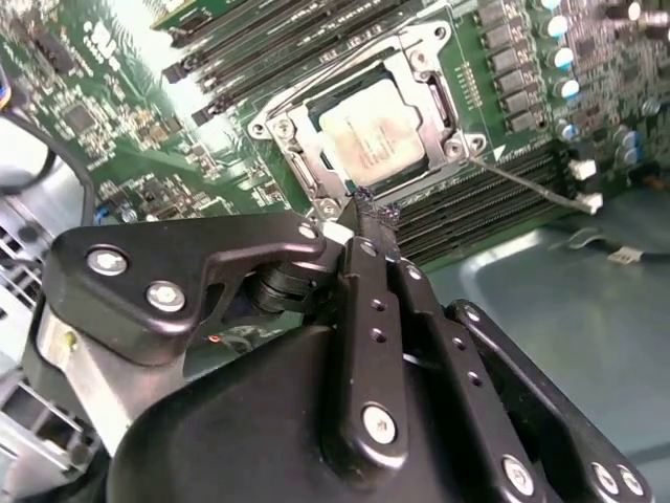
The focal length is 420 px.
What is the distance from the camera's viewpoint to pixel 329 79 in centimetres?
18.9

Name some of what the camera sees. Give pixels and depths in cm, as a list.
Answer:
- silvery cpu cover (437, 101): 19.2 cm

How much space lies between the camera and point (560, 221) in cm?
23.1

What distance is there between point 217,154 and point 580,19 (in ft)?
0.583

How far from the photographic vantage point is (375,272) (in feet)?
0.352

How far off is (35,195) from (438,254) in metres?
0.232

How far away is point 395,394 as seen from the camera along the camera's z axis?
6.9 centimetres

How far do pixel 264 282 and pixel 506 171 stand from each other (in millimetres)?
159

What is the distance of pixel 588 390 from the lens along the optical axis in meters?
0.155

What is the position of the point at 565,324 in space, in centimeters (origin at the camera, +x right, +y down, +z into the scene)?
(10.3, 3.3, 18.2)

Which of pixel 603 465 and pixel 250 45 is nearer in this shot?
pixel 603 465

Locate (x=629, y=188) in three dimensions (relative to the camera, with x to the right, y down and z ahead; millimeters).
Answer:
(160, -33, 222)

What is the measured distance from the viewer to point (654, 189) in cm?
21.4

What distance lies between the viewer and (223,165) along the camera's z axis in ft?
0.696

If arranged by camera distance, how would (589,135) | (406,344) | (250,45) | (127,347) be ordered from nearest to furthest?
(127,347)
(406,344)
(250,45)
(589,135)

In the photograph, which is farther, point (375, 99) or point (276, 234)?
point (375, 99)

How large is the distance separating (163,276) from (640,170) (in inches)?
9.61

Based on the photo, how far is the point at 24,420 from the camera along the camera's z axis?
0.663 feet
